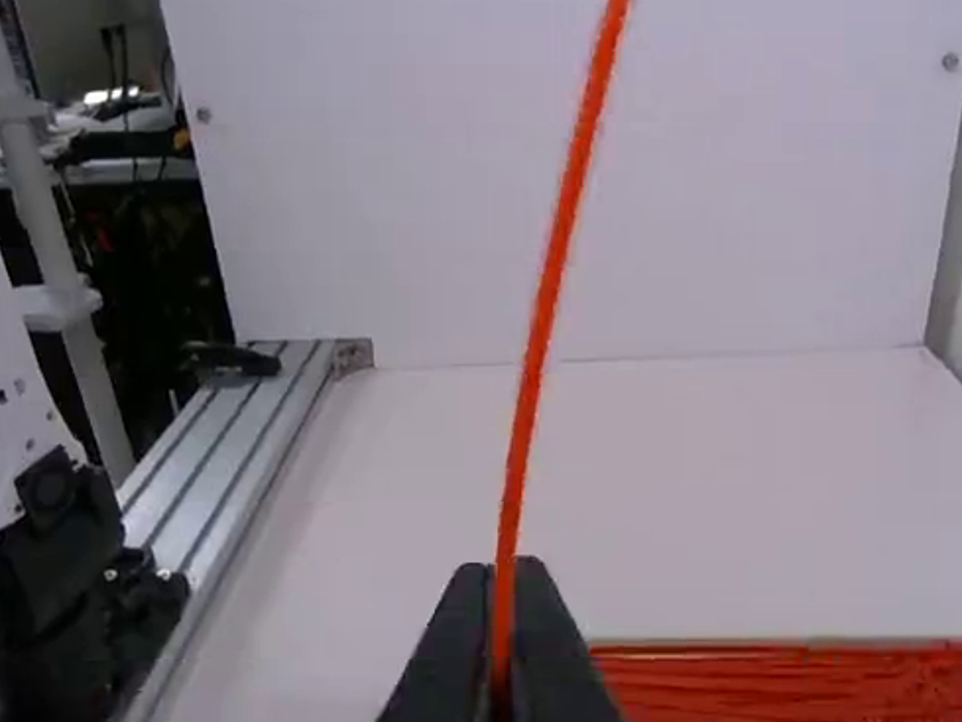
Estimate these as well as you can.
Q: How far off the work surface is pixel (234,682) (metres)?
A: It's 0.000 m up.
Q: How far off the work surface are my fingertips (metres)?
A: The tips are 0.349 m up.
